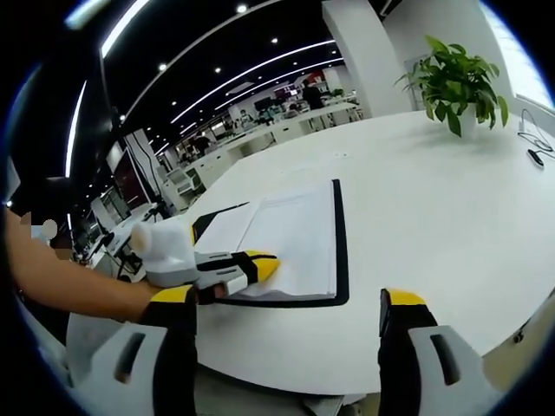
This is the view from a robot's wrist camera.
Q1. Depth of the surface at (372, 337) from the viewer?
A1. 13.8 centimeters

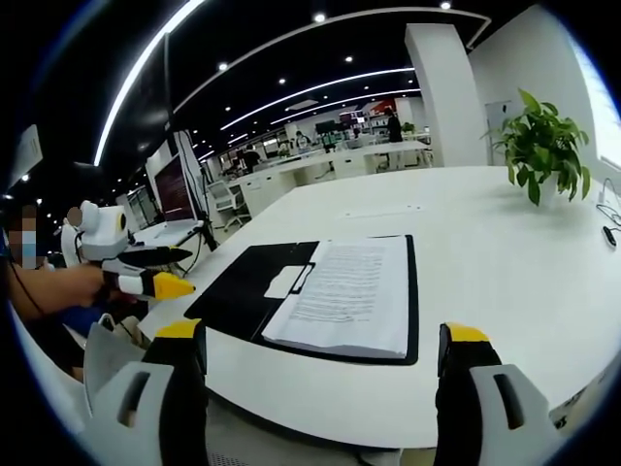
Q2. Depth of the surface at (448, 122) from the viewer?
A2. 194.7 centimeters

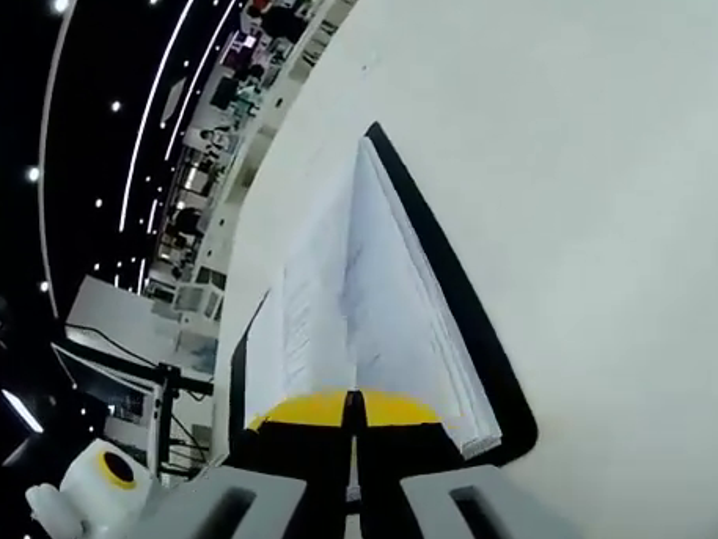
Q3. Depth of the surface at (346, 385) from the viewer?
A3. 21.4 centimeters

